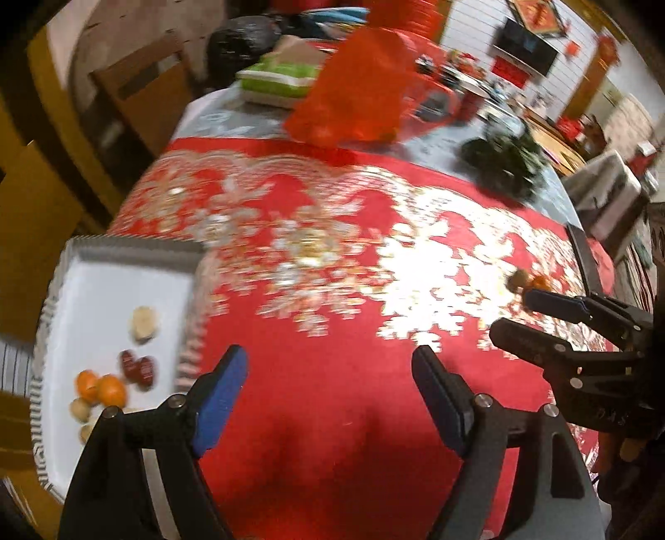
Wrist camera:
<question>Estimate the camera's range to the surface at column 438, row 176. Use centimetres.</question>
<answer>32.1 centimetres</answer>
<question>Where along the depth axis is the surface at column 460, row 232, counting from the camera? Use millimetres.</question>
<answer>279 millimetres</answer>
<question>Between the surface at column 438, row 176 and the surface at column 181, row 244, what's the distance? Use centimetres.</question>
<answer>33.3 centimetres</answer>
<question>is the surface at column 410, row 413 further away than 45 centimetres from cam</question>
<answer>no</answer>
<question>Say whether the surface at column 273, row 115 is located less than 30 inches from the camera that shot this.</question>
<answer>yes</answer>
